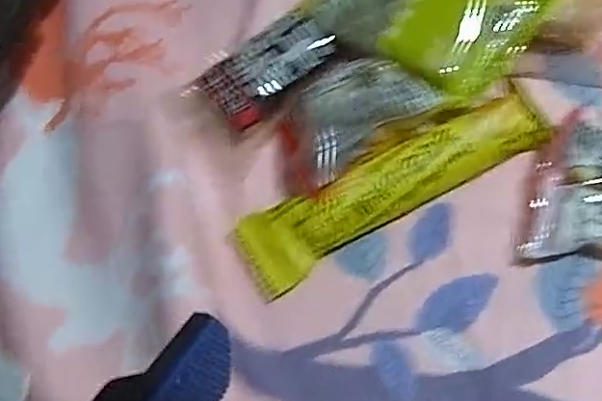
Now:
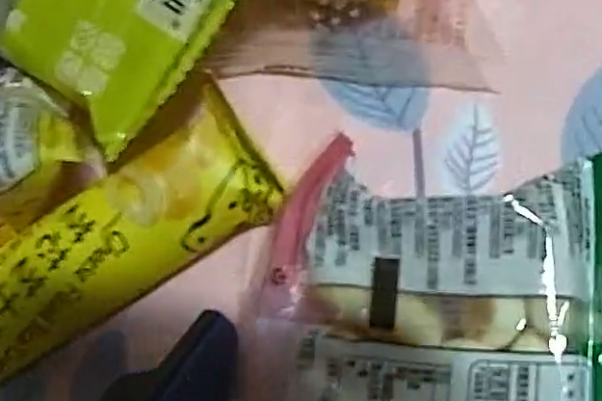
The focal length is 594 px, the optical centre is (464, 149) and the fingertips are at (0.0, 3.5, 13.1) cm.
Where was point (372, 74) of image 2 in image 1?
[576, 80]
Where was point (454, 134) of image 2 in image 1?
out of view
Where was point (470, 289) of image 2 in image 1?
out of view
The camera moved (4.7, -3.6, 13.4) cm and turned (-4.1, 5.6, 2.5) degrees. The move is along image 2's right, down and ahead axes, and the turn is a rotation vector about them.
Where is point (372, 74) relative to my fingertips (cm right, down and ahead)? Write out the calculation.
In image 1: (576, 80)
Lens distortion: small
With the camera's turn undone = (576, 80) rotated by (4.1, -5.6, -2.5) degrees = (514, 34)
Parallax in x = 514 − 372 = 142 px
Pixels from centre = 514 − 464 = 50 px
Depth = (focal length × move right − pixels from centre × move ahead) / parallax = (594 × 4.7 − 50 × 13.4) / 142 = (2791.8 − 670) / 142 = 2121.8 / 142 = 14.9 cm
Right of the camera = (x − centre x) × depth / focal length = (372 − 464) × 14.9 / 594 = -2.3 cm
Down from the camera = (y − centre y) × depth / focal length = (74 − 149) × 14.9 / 594 = -1.9 cm
From the fingertips = (right, down, depth) − fingertips = (-2.3, -1.9, 14.9) − (0.0, 3.5, 13.1) = (-2.3, -5.4, 1.8) cm
Between the fingers? no
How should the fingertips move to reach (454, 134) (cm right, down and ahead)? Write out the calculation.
In image 1: out of view, so can't triangulate
Depth by eye ≈ 13.7 cm
Right of the camera = (x − centre x) × depth / focal length = (454 − 464) × 13.7 / 594 = -0.2 cm
Down from the camera = (y − centre y) × depth / focal length = (134 − 149) × 13.7 / 594 = -0.3 cm
From the fingertips = (right, down, depth) − fingertips = (-0.2, -0.3, 13.7) − (0.0, 3.5, 13.1) = (-0.2, -3.8, 0.6) cm
Between the fingers? no
